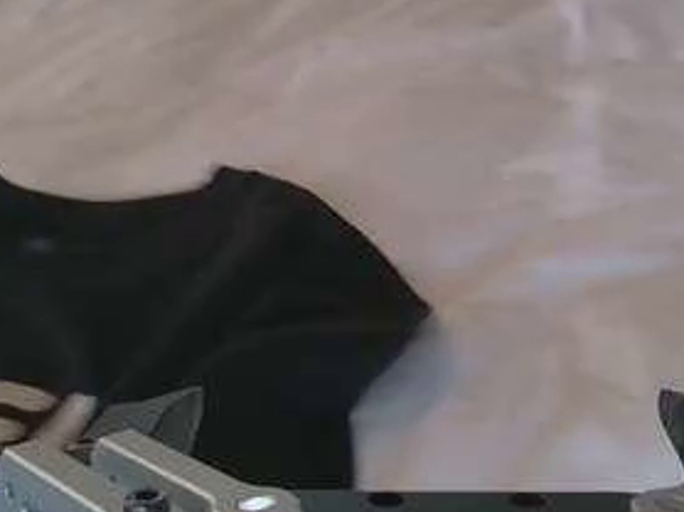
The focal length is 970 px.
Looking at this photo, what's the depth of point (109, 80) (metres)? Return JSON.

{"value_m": 0.786}

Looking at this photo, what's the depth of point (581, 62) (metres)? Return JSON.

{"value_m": 0.672}

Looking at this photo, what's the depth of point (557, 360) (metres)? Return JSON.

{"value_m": 0.409}

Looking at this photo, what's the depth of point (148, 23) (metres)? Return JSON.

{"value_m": 0.909}

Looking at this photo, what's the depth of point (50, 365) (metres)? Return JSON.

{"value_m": 0.435}

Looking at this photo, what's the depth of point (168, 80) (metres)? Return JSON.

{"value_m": 0.777}

